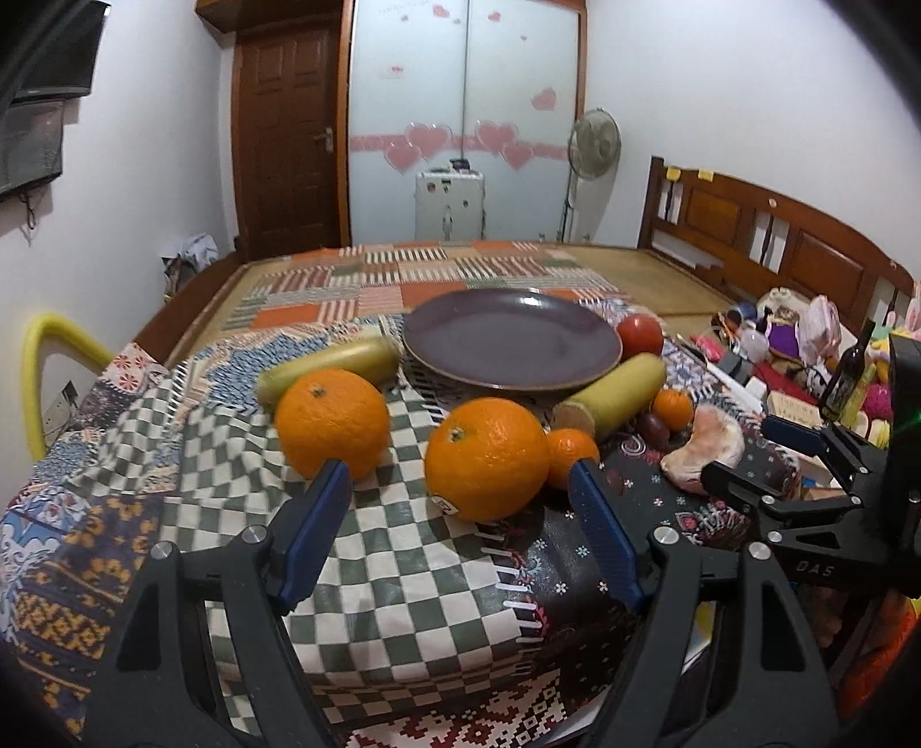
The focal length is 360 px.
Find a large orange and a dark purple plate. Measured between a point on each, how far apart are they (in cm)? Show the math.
Large orange: at (487, 455), depth ≈ 14.8 cm
Dark purple plate: at (500, 339), depth ≈ 32.2 cm
Difference across the image ≈ 7.0 cm
Depth difference = 32.2 − 14.8 = 17.4 cm
Distance = √(difference across the image² + depth difference²) = √(7.0² + 17.4²) = 18.8 cm
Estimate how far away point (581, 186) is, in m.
1.909
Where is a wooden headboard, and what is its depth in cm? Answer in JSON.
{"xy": [737, 221], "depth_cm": 100.0}
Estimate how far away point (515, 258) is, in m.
1.212
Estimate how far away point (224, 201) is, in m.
2.047
